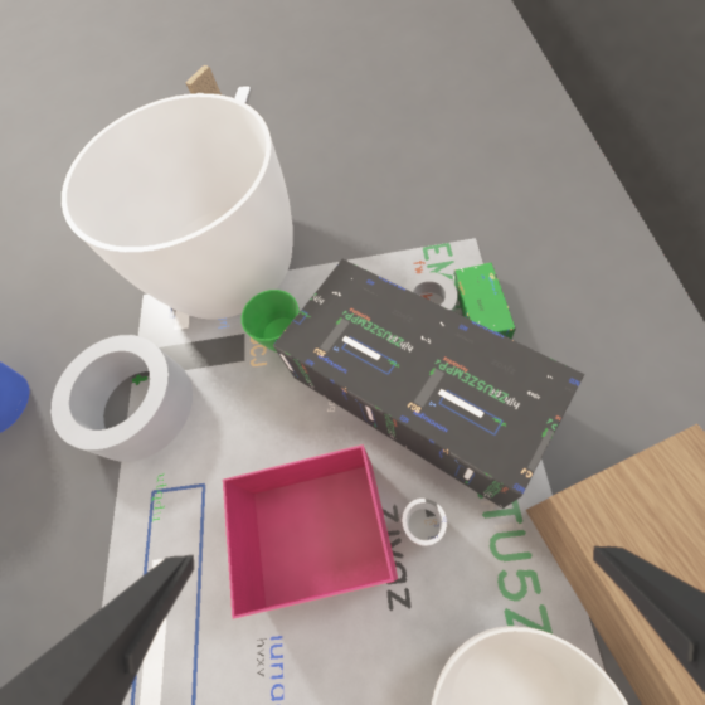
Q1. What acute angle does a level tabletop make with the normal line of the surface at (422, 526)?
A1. 90°

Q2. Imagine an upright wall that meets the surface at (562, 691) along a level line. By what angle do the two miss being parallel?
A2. 90°

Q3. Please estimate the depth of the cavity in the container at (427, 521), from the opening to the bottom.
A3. 3.6 centimetres

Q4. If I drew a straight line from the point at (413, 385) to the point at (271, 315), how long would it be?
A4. 18.1 centimetres

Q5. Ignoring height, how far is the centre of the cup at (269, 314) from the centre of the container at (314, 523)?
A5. 19.0 centimetres

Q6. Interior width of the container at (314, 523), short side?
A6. 8.7 centimetres

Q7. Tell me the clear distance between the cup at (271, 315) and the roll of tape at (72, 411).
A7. 7.5 centimetres

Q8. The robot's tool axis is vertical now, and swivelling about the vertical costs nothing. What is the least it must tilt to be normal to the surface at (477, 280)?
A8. 0°

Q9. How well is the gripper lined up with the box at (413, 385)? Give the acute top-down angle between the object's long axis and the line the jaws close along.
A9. 36°

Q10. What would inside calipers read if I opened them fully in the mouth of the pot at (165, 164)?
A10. 18.1 centimetres

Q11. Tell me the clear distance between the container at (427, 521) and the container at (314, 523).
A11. 1.4 centimetres

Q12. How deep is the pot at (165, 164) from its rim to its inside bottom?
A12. 12.8 centimetres

